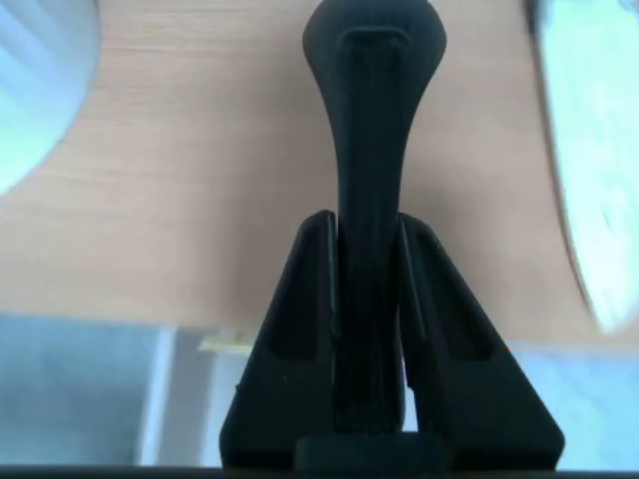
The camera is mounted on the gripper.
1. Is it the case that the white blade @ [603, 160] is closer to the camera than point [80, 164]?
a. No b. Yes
b
